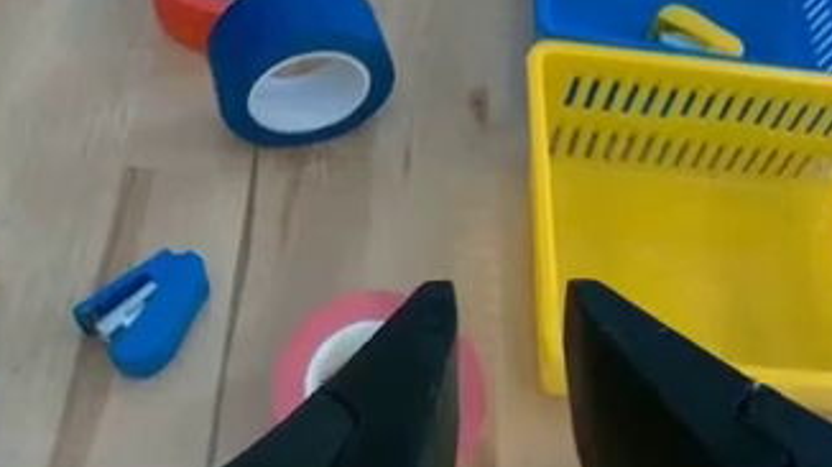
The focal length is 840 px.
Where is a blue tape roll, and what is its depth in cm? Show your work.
Pixel: (304, 72)
Endpoints: (216, 81), (384, 39)
Size in pixels = sqrt((384 - 216)^2 + (81 - 39)^2) = 173 px
Physical size ≈ 5.6 cm
Distance = focal length * physical size / size in pixels = 840 * 5.6 / 173 = 27.2 cm
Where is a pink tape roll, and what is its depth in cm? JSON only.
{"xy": [348, 317], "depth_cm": 24.9}
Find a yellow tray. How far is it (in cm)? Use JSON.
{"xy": [756, 192], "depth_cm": 32.8}
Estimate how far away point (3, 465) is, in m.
0.234
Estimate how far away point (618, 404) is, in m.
0.090
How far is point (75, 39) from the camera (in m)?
0.318
